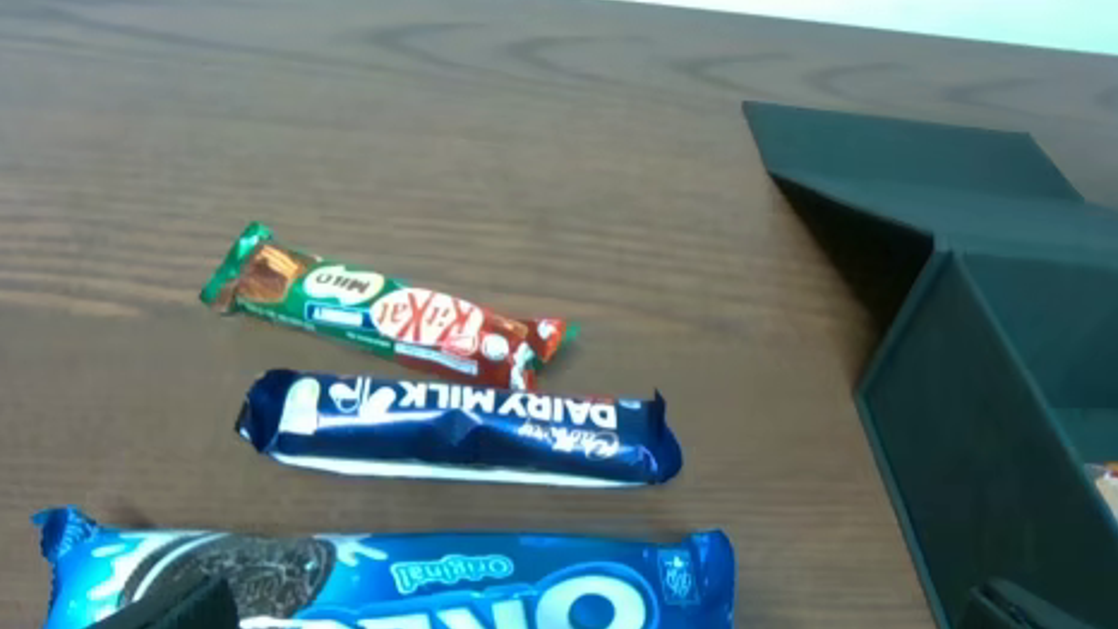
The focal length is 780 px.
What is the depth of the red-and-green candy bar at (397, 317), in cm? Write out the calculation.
Actual size ≈ 13.1 cm
Endpoints: (222, 261), (542, 364)
Size in the image = sqrt((542 - 222)^2 + (364 - 261)^2) = 336 px
Distance from the camera = focal length * actual size / size in the image = 780 * 13.1 / 336 = 30.4 cm
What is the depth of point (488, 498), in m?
0.262
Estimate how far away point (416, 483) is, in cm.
26.2
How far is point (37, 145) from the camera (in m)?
0.359
